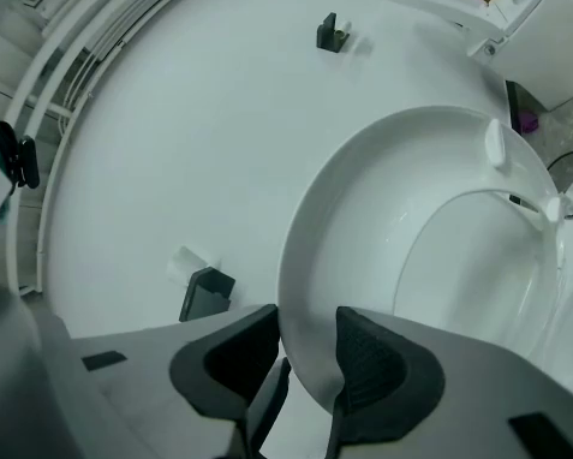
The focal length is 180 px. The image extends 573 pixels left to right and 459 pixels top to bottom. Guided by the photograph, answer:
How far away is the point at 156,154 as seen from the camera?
66.0cm

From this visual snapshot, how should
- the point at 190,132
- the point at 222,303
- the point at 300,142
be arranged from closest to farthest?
the point at 222,303, the point at 300,142, the point at 190,132

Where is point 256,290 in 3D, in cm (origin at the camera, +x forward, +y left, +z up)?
(58.7, 10.0, -19.9)

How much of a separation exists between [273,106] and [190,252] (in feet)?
1.91

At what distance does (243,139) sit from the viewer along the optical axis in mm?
601

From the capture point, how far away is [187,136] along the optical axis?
63.7cm

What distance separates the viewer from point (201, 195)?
2.036ft

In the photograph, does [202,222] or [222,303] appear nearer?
[222,303]

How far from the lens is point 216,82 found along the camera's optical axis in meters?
0.63

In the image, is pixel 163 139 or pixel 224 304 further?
pixel 163 139

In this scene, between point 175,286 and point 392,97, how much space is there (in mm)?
1097

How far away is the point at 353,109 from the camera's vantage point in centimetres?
54.6

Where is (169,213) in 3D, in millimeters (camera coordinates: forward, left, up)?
(640, 445, 56)

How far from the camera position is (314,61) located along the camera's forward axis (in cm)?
56.9

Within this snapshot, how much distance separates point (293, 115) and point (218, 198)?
1.298 ft

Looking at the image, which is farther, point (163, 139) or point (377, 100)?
point (163, 139)

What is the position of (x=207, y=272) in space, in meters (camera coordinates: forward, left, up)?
(0.553, 0.250, -0.135)

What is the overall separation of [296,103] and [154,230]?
2.380 feet

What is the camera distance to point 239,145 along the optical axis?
603mm

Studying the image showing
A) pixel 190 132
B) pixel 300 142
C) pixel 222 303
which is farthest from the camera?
pixel 190 132

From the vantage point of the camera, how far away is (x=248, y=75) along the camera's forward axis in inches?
23.91

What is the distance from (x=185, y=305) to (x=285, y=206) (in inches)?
17.17

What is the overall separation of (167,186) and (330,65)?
0.81 metres
